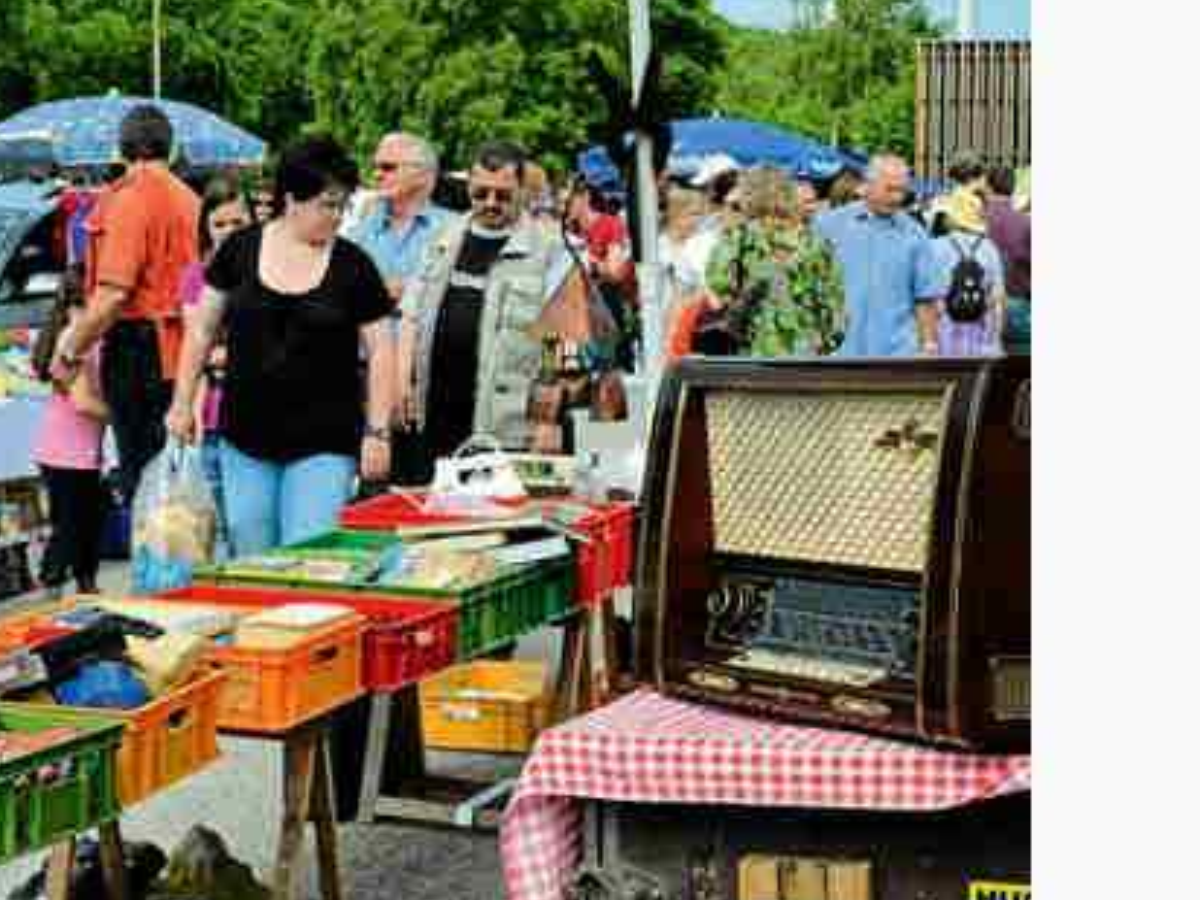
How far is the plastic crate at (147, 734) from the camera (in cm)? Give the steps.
Edges: (78, 713), (219, 672)
True size ≈ 20.9 cm
Apparent size = √((219 − 78)² + (713 − 672)²) = 147 px
Focal length ≈ 2920 px
Distance from the camera = focal length × true size ÷ apparent size = 2920 × 20.9 ÷ 147 = 415.2 cm
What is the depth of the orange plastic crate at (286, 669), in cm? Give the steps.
Edges: (208, 658), (363, 658)
True size ≈ 23.7 cm
Apparent size = 363 − 208 = 155 px
Distance from the camera = focal length × true size ÷ apparent size = 2920 × 23.7 ÷ 155 = 446.5 cm
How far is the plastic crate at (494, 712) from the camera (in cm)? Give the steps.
Edges: (420, 704), (551, 704)
True size ≈ 31.6 cm
Apparent size = 551 − 420 = 131 px
Distance from the camera = focal length × true size ÷ apparent size = 2920 × 31.6 ÷ 131 = 704.4 cm
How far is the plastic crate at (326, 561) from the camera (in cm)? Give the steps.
Edges: (234, 566), (394, 566)
True size ≈ 30.8 cm
Apparent size = 394 − 234 = 160 px
Distance from the camera = focal length × true size ÷ apparent size = 2920 × 30.8 ÷ 160 = 562.1 cm
